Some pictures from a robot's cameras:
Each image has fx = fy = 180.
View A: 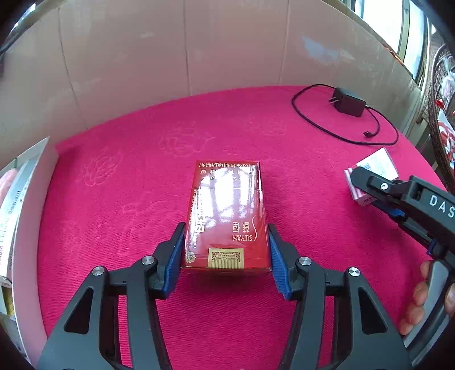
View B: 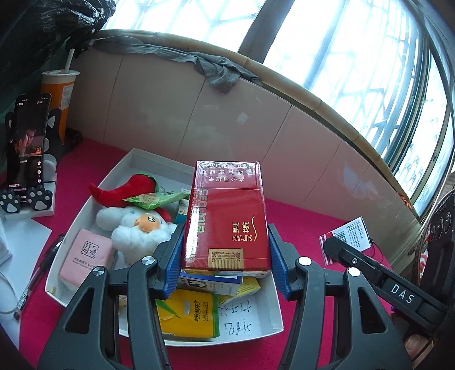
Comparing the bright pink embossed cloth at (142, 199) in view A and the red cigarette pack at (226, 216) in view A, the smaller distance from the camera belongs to the red cigarette pack.
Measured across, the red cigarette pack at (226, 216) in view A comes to 4.9 centimeters.
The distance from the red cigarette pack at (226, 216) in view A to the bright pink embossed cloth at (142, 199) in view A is 7.8 centimeters.
